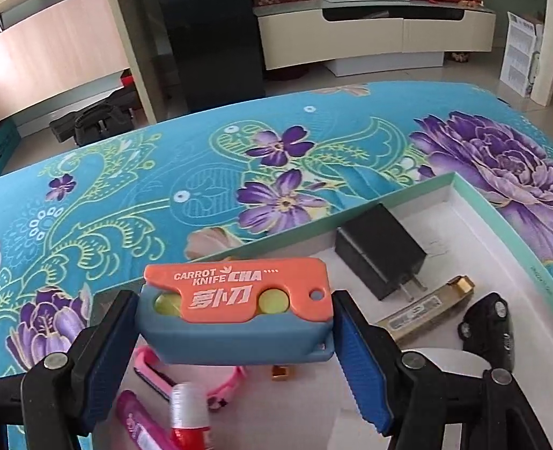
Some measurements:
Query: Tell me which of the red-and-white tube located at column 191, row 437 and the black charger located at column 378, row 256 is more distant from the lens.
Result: the black charger
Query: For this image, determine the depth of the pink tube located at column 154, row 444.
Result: 124 millimeters
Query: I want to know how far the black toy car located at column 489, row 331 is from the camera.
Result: 151 millimeters
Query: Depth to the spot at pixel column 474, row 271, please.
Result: 209 millimeters
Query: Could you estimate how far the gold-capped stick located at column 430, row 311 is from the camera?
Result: 176 millimeters
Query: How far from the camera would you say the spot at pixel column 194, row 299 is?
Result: 107 millimeters
